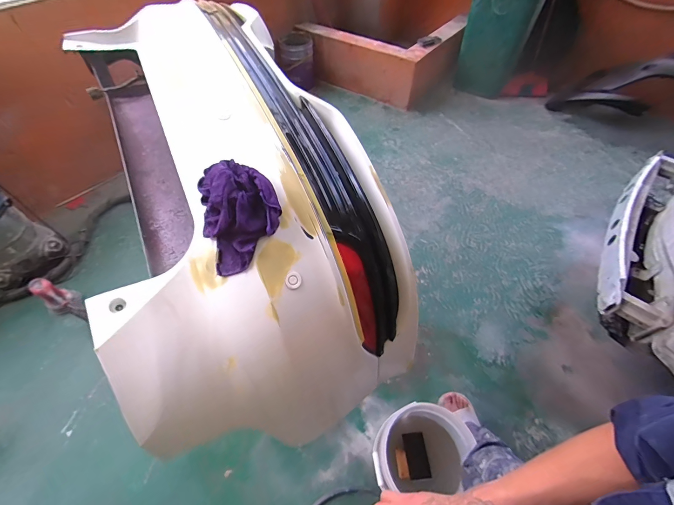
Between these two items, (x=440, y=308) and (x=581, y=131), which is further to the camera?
(x=581, y=131)

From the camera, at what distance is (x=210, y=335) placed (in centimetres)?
56.7

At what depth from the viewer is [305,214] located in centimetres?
61.5

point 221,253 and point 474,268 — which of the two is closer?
point 221,253

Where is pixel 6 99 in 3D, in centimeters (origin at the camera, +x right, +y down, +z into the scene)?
(-158.3, -73.4, 150.9)

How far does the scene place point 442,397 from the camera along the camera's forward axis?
121.5 centimetres

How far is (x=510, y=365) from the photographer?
1.387 meters

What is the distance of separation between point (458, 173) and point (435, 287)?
2.836ft

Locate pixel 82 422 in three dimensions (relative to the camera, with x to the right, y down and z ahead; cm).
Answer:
(-100.3, 67.1, 124.3)

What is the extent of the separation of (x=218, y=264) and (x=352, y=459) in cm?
101.3

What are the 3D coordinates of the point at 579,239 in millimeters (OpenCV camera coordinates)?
(1318, -70, 1716)

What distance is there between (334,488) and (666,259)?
1410 mm

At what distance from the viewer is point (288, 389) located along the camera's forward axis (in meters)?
0.620

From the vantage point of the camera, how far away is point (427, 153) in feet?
7.182

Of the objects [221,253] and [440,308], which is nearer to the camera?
[221,253]

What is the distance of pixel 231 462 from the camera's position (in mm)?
1165

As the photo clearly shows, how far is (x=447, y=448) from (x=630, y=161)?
2.072 m

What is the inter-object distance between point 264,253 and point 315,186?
6.99 inches

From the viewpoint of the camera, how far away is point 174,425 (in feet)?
1.836

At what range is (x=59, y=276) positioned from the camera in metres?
1.587

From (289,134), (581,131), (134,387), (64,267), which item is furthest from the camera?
(581,131)

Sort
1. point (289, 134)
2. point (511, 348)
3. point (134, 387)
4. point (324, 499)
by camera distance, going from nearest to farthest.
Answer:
point (134, 387) < point (289, 134) < point (324, 499) < point (511, 348)

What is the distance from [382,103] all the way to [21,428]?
2794mm
